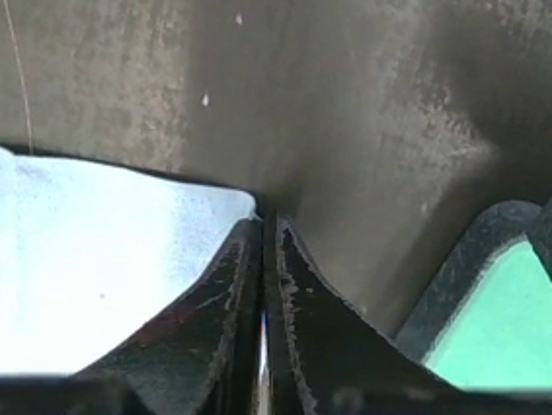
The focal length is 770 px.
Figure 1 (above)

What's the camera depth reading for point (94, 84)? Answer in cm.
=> 13.9 cm
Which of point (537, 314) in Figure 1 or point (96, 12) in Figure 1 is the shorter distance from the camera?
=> point (96, 12) in Figure 1
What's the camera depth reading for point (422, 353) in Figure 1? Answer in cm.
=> 14.5 cm
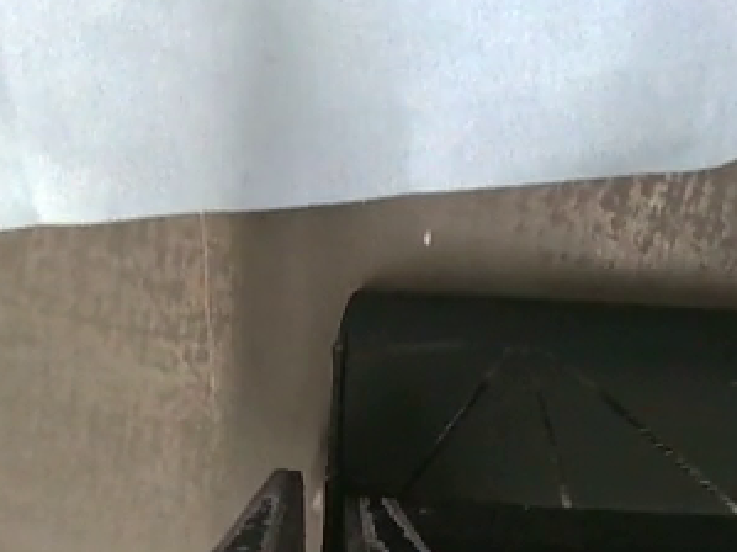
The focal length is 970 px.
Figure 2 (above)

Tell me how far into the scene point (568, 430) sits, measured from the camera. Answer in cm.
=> 13.7 cm
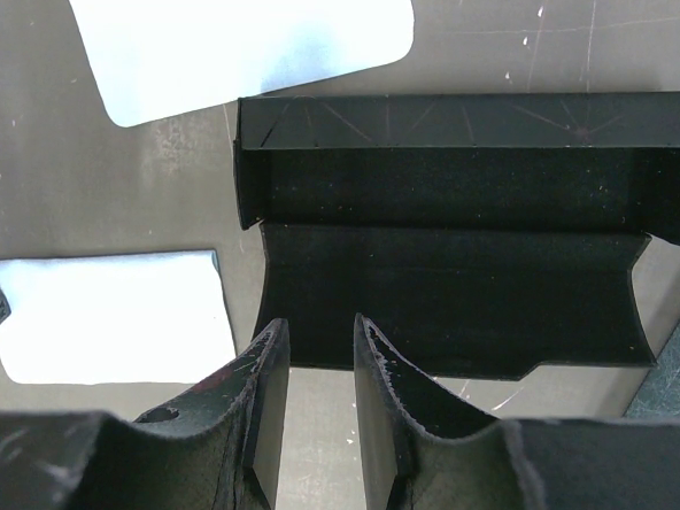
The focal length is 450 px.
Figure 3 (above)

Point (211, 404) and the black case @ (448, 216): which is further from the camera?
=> the black case @ (448, 216)
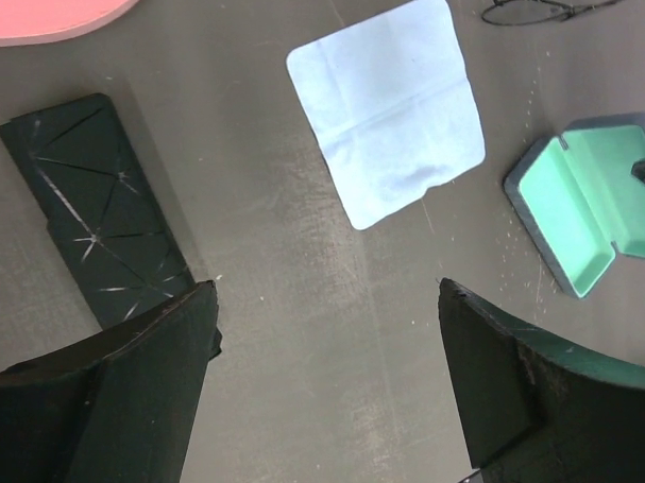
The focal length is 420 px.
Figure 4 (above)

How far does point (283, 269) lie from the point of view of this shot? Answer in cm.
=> 29.8 cm
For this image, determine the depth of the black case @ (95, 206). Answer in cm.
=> 21.4 cm
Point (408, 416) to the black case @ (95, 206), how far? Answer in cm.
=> 30.6 cm
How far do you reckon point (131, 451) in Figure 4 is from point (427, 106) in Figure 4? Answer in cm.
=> 30.1 cm
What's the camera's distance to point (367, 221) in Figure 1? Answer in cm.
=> 15.1 cm
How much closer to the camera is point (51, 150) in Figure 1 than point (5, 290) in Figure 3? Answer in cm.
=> 9.0 cm
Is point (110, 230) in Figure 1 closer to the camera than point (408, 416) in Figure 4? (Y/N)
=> Y
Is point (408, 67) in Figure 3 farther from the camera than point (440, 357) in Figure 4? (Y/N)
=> N
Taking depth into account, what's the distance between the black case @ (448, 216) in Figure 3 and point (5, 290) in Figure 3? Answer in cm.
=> 23.3 cm
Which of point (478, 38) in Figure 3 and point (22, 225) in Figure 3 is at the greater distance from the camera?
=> point (22, 225) in Figure 3
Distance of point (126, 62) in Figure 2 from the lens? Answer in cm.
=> 13.9 cm
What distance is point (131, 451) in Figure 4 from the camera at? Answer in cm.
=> 8.7 cm
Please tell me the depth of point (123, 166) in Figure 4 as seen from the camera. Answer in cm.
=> 21.7 cm
